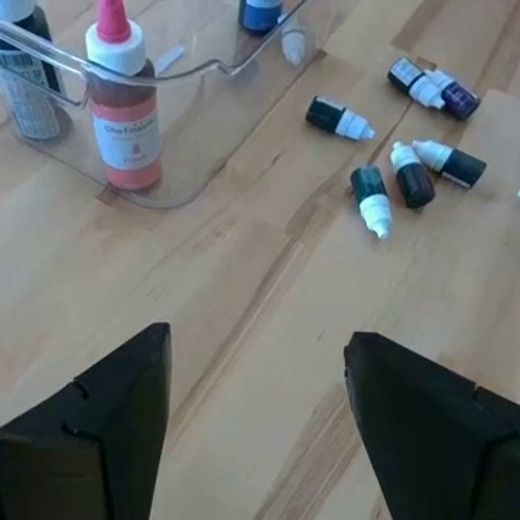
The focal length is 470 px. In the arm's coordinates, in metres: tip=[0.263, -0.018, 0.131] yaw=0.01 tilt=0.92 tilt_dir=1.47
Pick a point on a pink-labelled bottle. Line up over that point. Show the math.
Pink-labelled bottle: at (122, 103)
Spot straight below the gripper: (204, 453)
Offset right in the picture ≈ -0.052 m
Offset up in the picture ≈ 0.148 m
Picture right, in the arm's axes = (cos(yaw), sin(yaw)) = (cos(0.01), sin(0.01)) = (1.000, 0.010)
Picture up, in the arm's axes = (-sin(yaw), cos(yaw)) = (-0.010, 1.000)
Move = offset right × picture right + offset up × picture up = -0.052 × (1.000, 0.010) + 0.148 × (-0.010, 1.000) = (-0.053, 0.147) m
Target = tip + move = (0.263, -0.018) + (-0.053, 0.147) = (0.210, 0.129) m
Length of the move = √((-0.053)² + 0.147²) = 0.156 m
Lined up to begin with (within 0.02 m)? 0.156 ≥ 0.02, so no
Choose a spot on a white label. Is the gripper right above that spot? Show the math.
White label: at (29, 101)
Spot straight below the gripper: (204, 453)
Offset right in the picture ≈ -0.107 m
Offset up in the picture ≈ 0.175 m
Picture right, in the arm's axes = (cos(yaw), sin(yaw)) = (cos(0.01), sin(0.01)) = (1.000, 0.010)
Picture up, in the arm's axes = (-sin(yaw), cos(yaw)) = (-0.010, 1.000)
Move = offset right × picture right + offset up × picture up = -0.107 × (1.000, 0.010) + 0.175 × (-0.010, 1.000) = (-0.109, 0.174) m
Target = tip + move = (0.263, -0.018) + (-0.109, 0.174) = (0.154, 0.156) m
Length of the move = √((-0.109)² + 0.174²) = 0.205 m
Lined up (within 0.02 m)? 0.205 ≥ 0.02, so no
